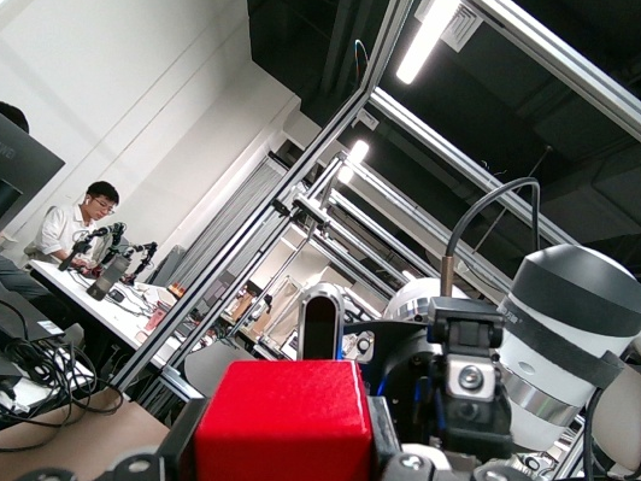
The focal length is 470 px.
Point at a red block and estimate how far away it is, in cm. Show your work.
Pixel: (283, 433)
Edge pixels: (195, 444), (370, 444)
Span in the image = 370 - 195 = 175 px
Real span: about 4.7 cm
Depth = focal length * real span / span in the image = 470 * 4.7 / 175 = 12.6 cm
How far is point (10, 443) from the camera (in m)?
0.783
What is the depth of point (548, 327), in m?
0.305
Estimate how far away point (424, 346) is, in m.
0.282
